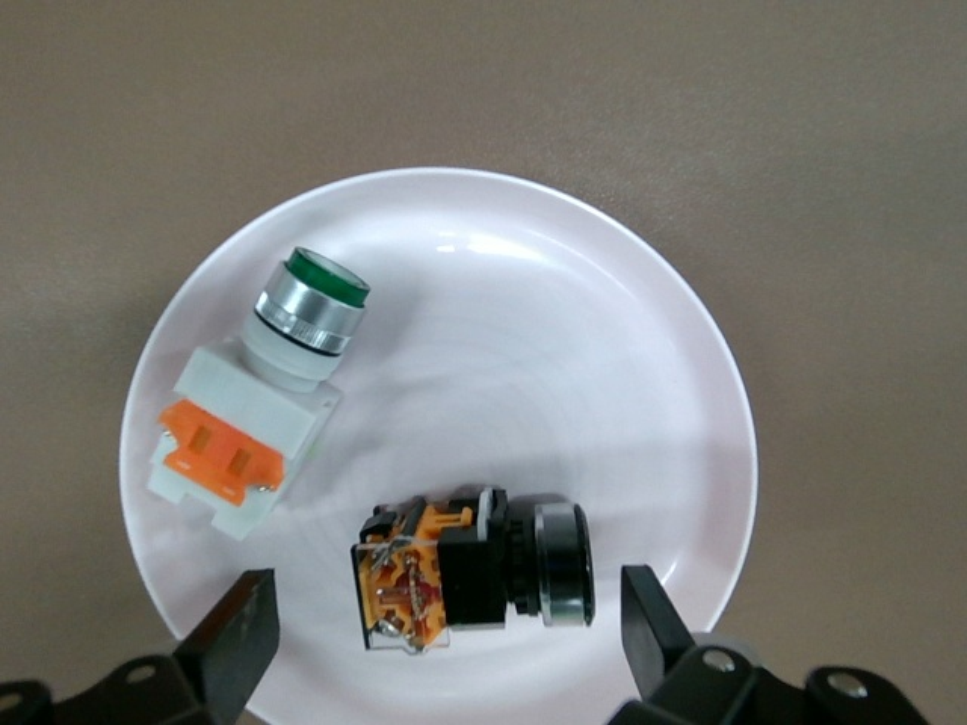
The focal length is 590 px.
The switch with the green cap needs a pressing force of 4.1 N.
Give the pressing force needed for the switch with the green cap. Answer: 4.1 N
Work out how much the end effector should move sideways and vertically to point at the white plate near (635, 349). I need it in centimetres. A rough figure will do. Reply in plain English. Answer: 5 centimeters right and 6 centimeters up, roughly.
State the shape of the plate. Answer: Round
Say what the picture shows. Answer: Two push-button switch components lie on a white plate, with black gripper fingers at the lower edge of the view.
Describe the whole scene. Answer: A white round plate sits on a plain brownish surface, holding two push-button switch components. One has a white body with an orange part and a green cap, and the other is black with an orange section and a metallic ring. Two black gripper fingers reach in from the bottom corners.
